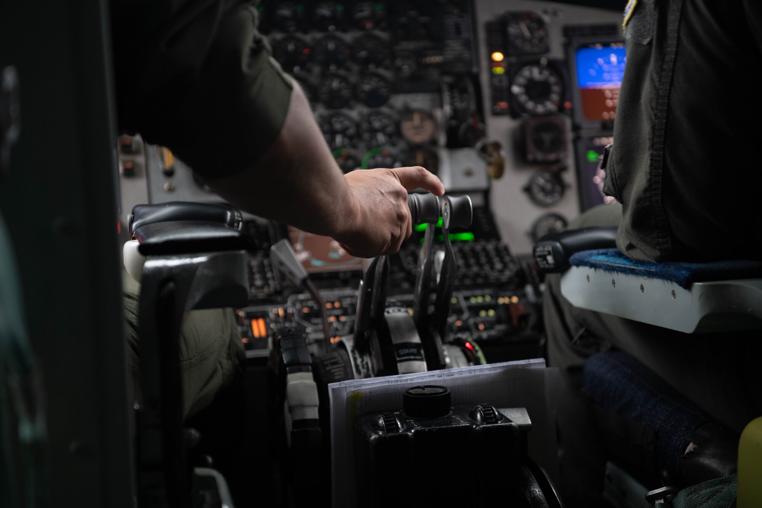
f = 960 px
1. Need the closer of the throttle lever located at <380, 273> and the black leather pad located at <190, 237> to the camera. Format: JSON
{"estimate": "black leather pad"}
